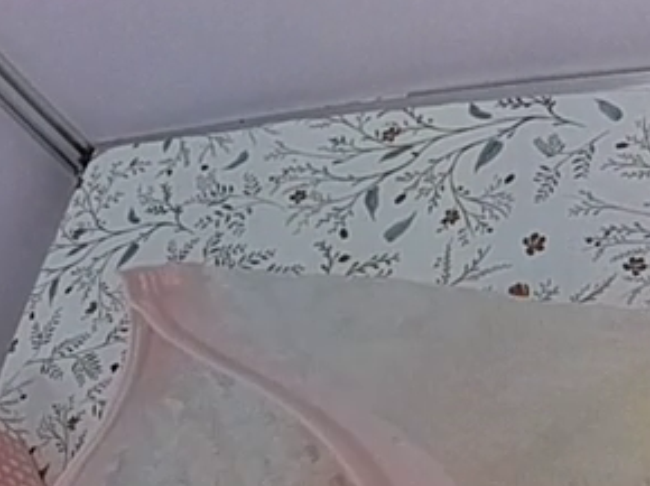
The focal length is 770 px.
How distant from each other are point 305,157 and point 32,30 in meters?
0.309

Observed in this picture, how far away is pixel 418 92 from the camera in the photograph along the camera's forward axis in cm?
64.9

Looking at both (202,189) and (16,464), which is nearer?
(16,464)

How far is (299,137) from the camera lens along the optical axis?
68.4cm

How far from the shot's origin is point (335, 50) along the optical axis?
0.641 meters

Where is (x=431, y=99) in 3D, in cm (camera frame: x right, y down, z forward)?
(9.0, -12.2, 63.7)

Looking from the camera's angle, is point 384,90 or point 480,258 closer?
point 480,258

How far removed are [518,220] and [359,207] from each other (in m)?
0.133

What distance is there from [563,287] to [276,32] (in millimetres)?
328

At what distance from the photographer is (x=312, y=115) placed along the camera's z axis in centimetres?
69.5

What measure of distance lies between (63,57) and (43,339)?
0.923 ft

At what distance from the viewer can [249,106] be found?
2.425 feet

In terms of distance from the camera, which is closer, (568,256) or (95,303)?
(568,256)

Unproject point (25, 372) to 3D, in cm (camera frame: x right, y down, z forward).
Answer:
(-28.6, 12.1, 68.3)

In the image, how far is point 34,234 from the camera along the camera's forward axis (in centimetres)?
82.3

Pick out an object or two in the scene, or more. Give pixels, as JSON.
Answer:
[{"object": "bag", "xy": [599, 426]}]

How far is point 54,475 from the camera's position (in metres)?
0.598

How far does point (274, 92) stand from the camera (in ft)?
2.327
